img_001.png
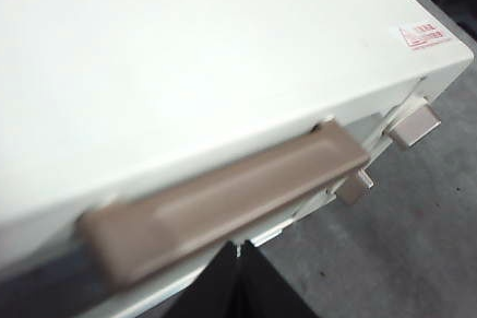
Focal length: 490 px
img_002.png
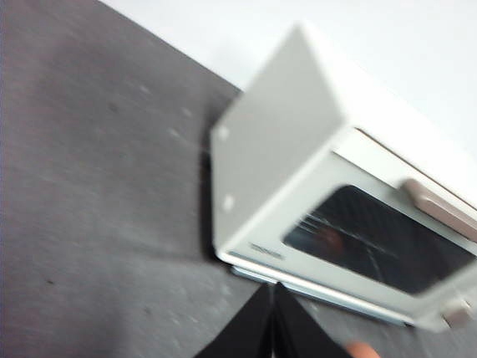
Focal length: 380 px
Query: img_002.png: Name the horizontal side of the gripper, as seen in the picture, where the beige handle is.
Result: Right
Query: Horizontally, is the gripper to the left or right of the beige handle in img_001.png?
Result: Right
